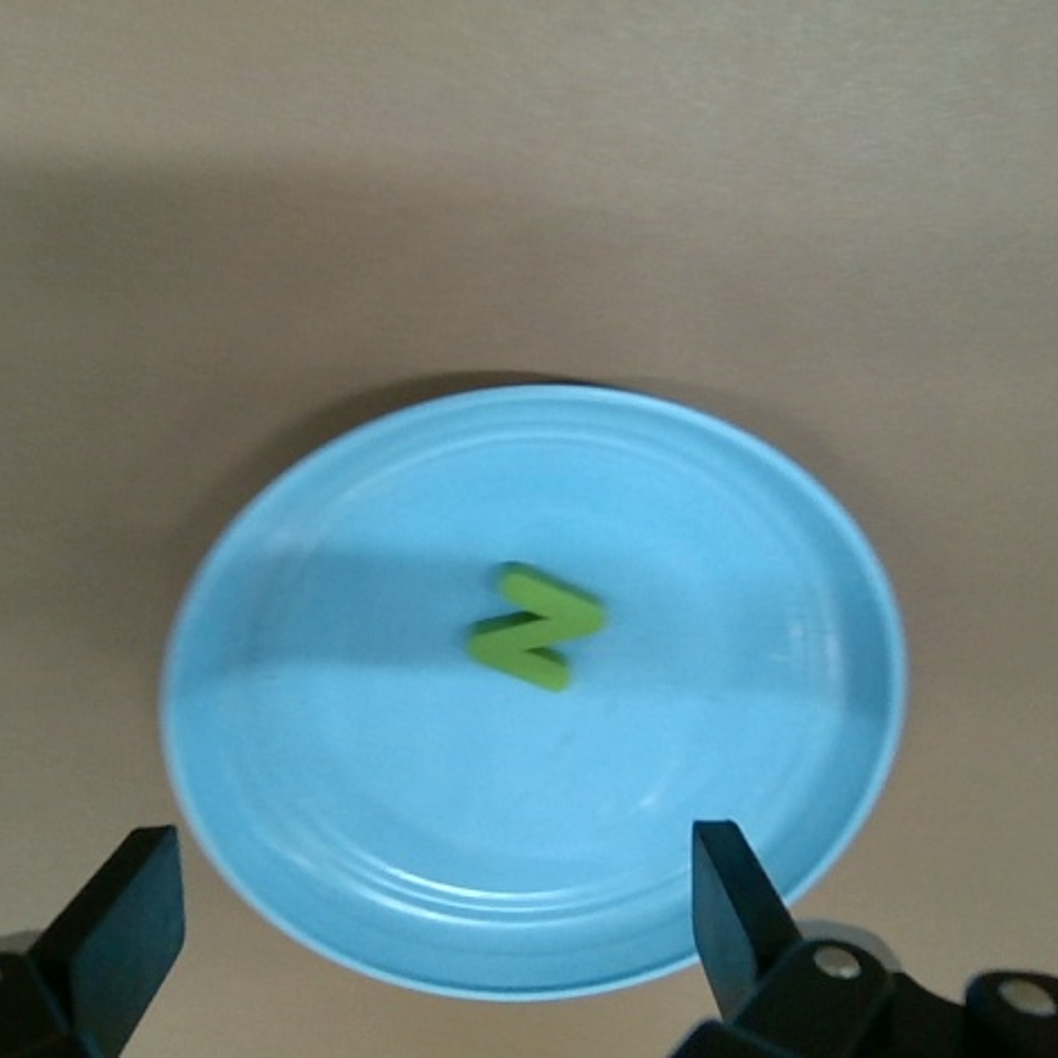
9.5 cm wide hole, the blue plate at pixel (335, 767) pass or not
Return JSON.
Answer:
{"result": false}
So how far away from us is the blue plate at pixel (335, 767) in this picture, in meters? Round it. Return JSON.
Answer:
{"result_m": 0.26}
